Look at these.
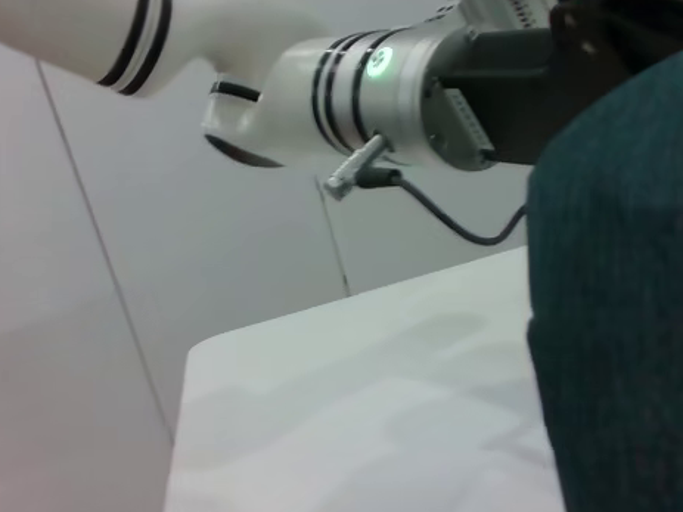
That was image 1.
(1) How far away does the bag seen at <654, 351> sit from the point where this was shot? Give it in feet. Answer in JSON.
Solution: {"value_ft": 0.7}
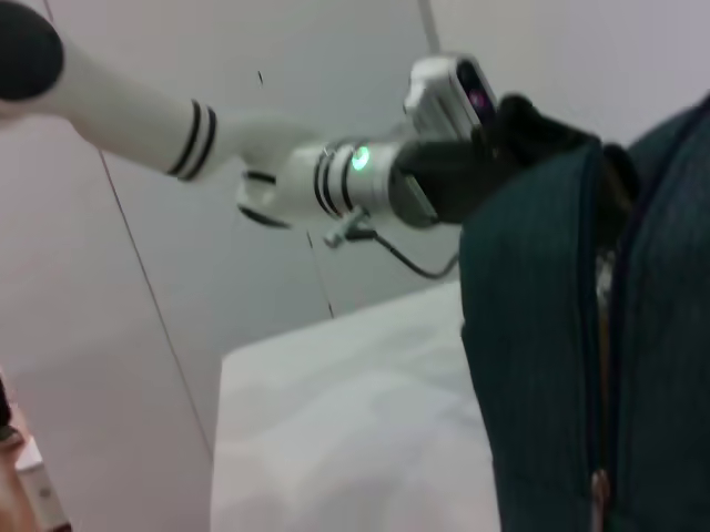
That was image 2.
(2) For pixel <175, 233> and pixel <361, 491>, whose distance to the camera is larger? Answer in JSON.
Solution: {"value": "pixel <175, 233>"}
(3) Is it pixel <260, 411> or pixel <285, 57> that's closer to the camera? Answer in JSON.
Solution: {"value": "pixel <260, 411>"}
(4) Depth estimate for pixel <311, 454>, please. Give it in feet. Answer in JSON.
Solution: {"value_ft": 1.6}
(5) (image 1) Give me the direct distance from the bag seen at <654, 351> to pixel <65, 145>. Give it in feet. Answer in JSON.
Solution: {"value_ft": 4.5}
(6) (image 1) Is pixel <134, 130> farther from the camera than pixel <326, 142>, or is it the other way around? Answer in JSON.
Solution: {"value": "pixel <134, 130>"}
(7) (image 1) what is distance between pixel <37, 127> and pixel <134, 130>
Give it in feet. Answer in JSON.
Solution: {"value_ft": 0.5}
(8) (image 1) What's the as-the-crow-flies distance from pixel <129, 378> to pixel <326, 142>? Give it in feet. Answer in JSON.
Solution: {"value_ft": 4.0}
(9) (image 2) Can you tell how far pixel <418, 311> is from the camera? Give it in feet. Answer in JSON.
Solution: {"value_ft": 2.5}
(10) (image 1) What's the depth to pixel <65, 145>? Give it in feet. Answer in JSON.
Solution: {"value_ft": 4.8}
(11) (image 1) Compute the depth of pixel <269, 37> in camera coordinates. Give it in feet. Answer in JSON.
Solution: {"value_ft": 1.5}
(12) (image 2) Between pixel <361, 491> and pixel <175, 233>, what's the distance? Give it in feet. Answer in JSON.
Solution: {"value_ft": 3.8}
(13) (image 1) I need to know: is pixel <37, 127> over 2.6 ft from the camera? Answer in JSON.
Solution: {"value": true}
